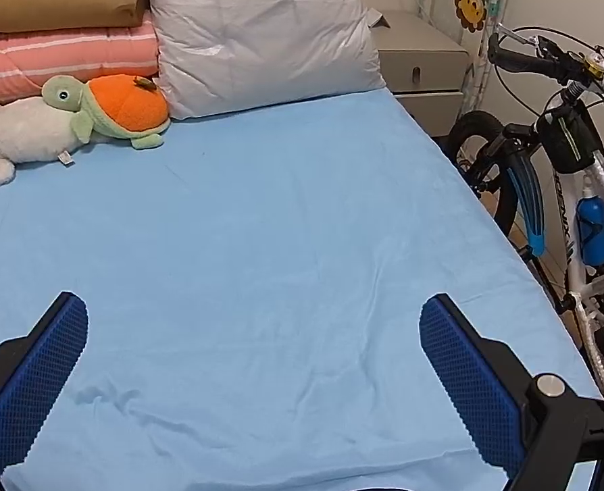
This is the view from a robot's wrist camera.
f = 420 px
Which is at less depth: the spot at 107,385 or the spot at 517,213?

the spot at 107,385

Give me the range from the camera to the spot at 388,461. In mm, please.

406 mm

How do the spot at 278,64 and the spot at 354,383 compare, which is closer to the camera?

the spot at 354,383

The spot at 153,248 vs the spot at 376,200: is the first one nearer the camera?

yes

What is the true 3D distance from the spot at 107,385 to the spot at 354,383 (mm)?

287 mm

How far is the spot at 278,64 located from the spot at 388,461 (mm)?

708 mm

Could you tell me how far apart the spot at 153,248 and the spot at 376,200 really are (mm)?

363 mm

